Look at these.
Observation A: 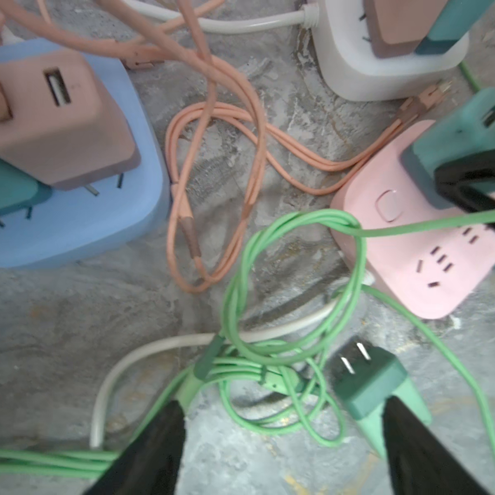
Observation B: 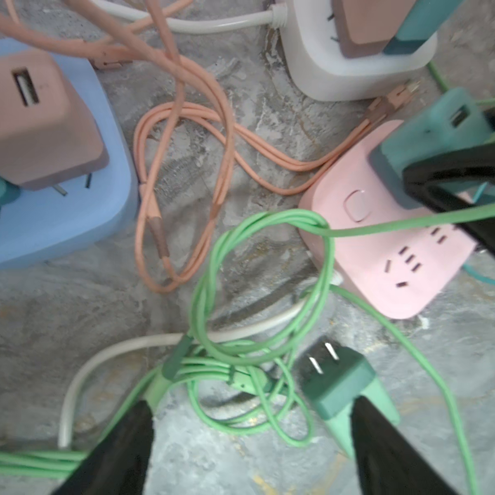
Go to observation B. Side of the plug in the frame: right.
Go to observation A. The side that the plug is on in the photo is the right.
